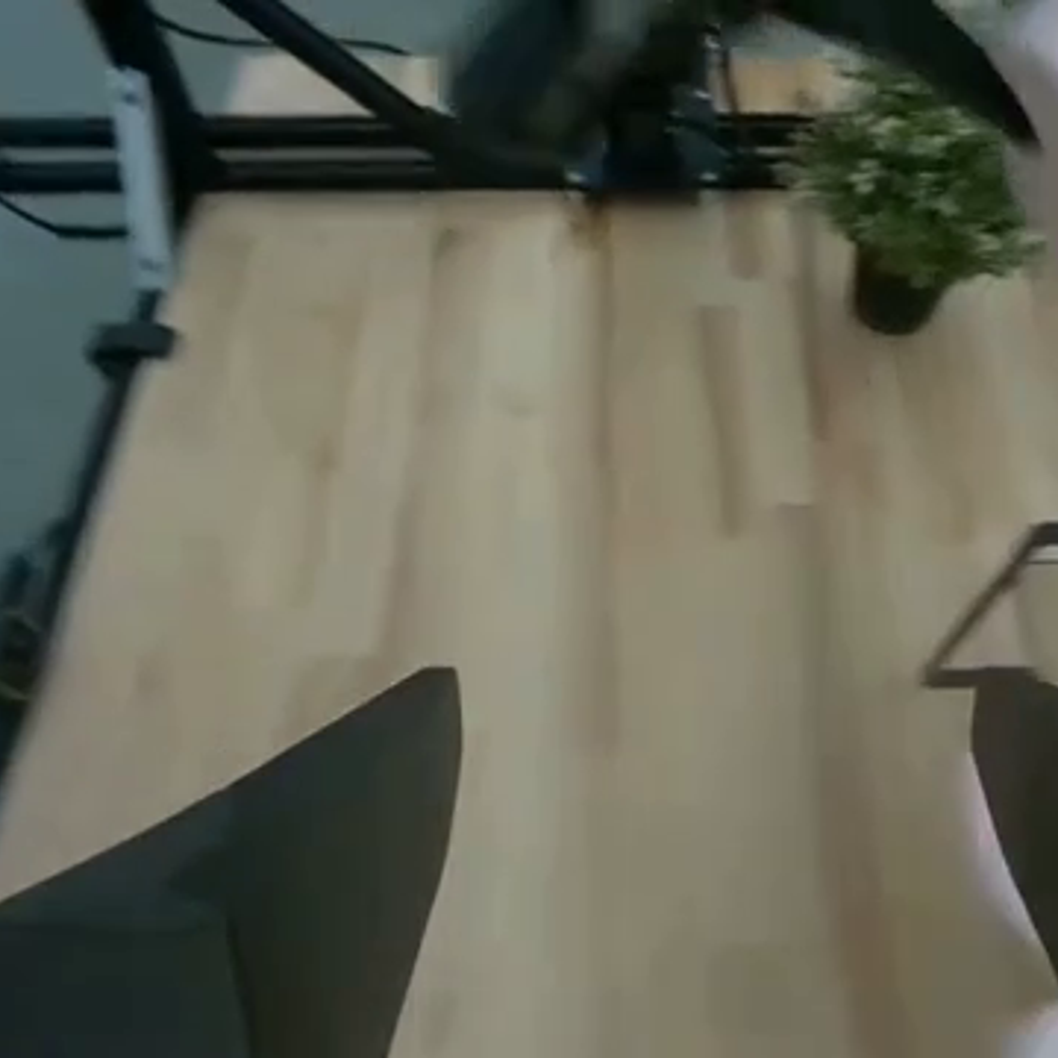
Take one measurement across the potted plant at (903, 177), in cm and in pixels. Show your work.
True size ≈ 13.5 cm
Endpoints: (853, 79), (956, 280)
Size in the image = √((956 - 853)² + (280 - 79)²) = 226 px
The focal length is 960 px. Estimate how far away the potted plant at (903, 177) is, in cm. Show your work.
Distance from the camera = focal length × true size / size in the image = 960 × 13.5 / 226 = 57.3 cm
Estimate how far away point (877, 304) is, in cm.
69.0
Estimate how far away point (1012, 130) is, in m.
0.205
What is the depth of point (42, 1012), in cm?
4.0
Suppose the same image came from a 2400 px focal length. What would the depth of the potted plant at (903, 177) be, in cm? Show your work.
Distance from the camera = focal length × true size / size in the image = 2400 × 13.5 / 226 = 143.4 cm
